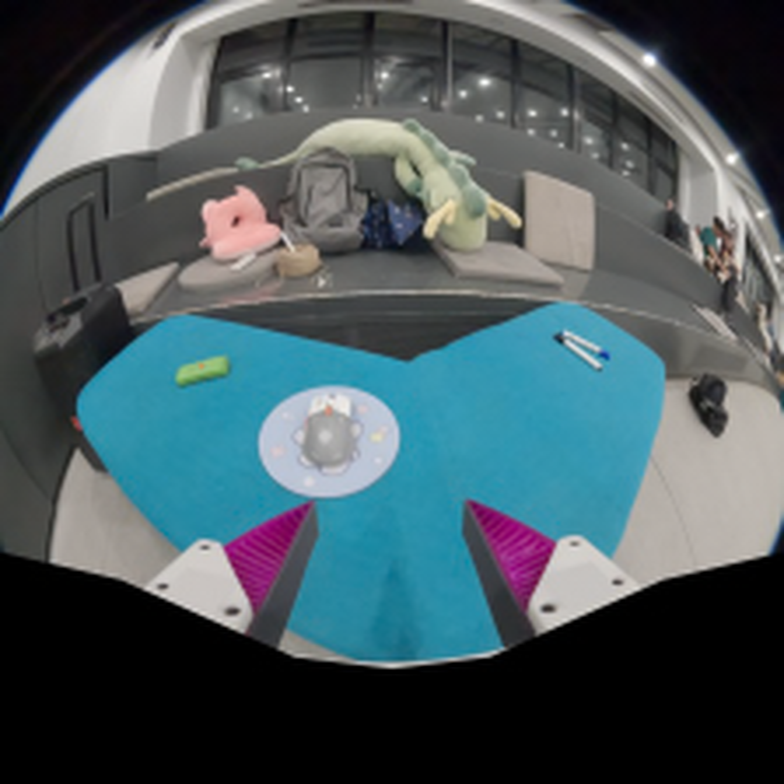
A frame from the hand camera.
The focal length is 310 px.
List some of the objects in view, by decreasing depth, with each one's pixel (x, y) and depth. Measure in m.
- gray cushion: [558, 215], 1.152 m
- dark blue bag: [383, 225], 1.069 m
- gray cushion: [498, 260], 1.038 m
- pink plush toy: [236, 225], 1.001 m
- gray backpack: [323, 208], 0.967 m
- green dragon plush toy: [456, 208], 0.910 m
- brown pouch: [302, 260], 0.890 m
- gray round object: [204, 274], 0.876 m
- green eraser: [204, 369], 0.490 m
- round blue placemat: [379, 446], 0.410 m
- gray round object: [330, 439], 0.367 m

